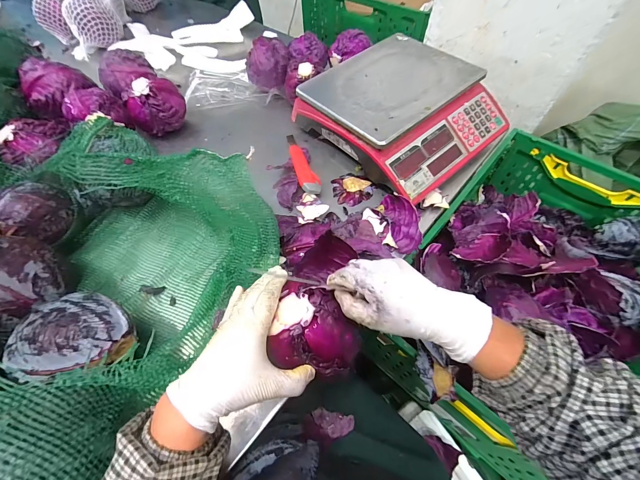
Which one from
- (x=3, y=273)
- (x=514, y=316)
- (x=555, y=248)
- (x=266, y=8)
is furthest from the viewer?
(x=266, y=8)

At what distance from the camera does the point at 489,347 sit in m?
0.238

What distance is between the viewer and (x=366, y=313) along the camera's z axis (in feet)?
0.893

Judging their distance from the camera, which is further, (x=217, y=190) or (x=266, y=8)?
(x=266, y=8)

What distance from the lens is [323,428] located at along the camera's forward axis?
1.233 ft

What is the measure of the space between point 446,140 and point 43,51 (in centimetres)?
115.9

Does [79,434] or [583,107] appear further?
[583,107]

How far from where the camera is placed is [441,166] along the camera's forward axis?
50.0cm

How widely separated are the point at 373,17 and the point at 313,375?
4.326 feet

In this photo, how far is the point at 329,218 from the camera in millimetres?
488

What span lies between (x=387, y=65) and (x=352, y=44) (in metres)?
0.139

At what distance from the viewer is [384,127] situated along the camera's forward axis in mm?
460

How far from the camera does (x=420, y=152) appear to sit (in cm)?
49.0

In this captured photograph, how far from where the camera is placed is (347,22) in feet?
3.840

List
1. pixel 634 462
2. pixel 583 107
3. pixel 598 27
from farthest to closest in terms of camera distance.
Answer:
pixel 583 107 > pixel 598 27 > pixel 634 462

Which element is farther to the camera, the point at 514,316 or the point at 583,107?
the point at 583,107

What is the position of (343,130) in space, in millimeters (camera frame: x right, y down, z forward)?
(41, -190, 489)

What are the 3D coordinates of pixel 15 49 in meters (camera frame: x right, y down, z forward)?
(-0.690, -0.432, 0.640)

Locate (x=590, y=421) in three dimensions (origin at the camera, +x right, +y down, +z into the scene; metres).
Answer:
(0.187, 0.126, 0.195)

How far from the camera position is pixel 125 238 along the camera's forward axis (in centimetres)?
48.5

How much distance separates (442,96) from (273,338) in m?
0.492

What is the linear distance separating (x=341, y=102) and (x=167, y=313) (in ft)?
1.535

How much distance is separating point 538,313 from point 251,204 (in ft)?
1.512
